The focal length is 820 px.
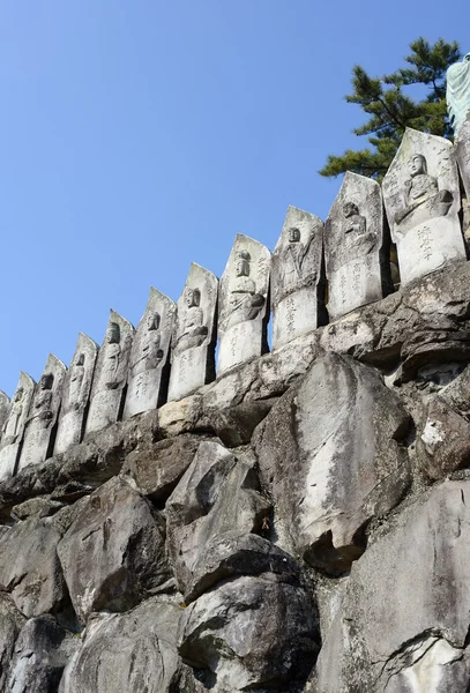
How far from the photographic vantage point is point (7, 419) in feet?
21.8

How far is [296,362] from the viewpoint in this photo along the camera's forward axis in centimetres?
421

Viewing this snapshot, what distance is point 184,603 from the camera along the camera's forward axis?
3904mm

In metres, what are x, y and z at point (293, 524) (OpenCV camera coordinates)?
(0.27, 0.81, 3.70)

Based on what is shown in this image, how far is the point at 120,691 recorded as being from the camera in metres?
3.81

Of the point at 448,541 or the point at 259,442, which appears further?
the point at 259,442

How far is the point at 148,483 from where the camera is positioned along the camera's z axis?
4.55m

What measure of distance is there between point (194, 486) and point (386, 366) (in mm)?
1159

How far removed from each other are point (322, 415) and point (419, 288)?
75cm

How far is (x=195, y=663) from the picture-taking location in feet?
11.4

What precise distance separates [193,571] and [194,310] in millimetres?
2057

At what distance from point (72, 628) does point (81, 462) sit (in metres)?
1.01

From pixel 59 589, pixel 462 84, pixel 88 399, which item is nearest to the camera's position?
pixel 59 589

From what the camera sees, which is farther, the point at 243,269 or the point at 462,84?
the point at 462,84

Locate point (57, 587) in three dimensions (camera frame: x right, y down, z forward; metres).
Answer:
(-1.04, 1.41, 4.80)

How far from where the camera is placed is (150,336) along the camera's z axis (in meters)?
5.60

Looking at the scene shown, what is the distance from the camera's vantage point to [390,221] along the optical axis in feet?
14.5

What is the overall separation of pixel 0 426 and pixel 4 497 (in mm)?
1133

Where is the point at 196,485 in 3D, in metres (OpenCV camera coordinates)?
(-0.20, 0.72, 4.20)

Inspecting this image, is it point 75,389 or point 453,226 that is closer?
point 453,226

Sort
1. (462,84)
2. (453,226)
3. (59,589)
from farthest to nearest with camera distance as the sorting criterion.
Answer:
(462,84) > (59,589) > (453,226)

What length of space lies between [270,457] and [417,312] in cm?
99

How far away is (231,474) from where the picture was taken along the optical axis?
4102mm
